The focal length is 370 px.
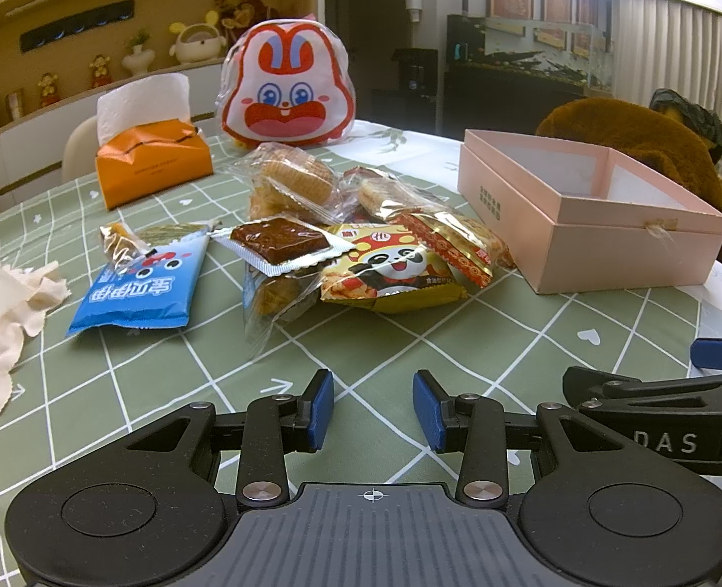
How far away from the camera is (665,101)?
124.3 centimetres

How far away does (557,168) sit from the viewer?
14.40 inches

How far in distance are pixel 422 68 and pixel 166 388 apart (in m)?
2.502

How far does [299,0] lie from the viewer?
1145 millimetres

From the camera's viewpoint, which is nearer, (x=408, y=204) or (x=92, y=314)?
(x=92, y=314)

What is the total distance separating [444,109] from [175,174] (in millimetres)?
2244

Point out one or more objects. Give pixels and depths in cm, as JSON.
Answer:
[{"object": "green checked tablecloth", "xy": [421, 342], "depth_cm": 19.5}]

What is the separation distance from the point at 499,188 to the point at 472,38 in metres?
2.273

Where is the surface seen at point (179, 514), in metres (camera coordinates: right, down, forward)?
(-0.031, 0.037, 0.050)

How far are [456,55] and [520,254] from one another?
233.3 centimetres

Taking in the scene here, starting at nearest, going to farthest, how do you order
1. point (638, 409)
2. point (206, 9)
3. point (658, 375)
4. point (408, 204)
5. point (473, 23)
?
point (638, 409), point (658, 375), point (408, 204), point (206, 9), point (473, 23)

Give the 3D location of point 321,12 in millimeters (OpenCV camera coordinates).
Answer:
(-149, -996, 1051)

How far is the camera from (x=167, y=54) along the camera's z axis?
1.111 metres

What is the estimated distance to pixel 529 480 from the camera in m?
0.122

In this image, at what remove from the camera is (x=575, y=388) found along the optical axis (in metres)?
0.149

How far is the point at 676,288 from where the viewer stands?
227 mm

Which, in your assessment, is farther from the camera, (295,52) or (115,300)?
(295,52)

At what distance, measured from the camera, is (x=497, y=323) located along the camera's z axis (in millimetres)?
205
